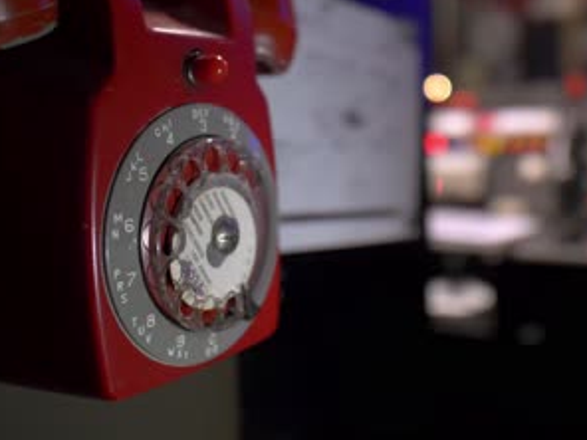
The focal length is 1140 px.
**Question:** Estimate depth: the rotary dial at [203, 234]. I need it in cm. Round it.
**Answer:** That's 45 centimetres.

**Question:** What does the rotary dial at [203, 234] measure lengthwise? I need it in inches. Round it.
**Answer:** About 3 inches, I think.

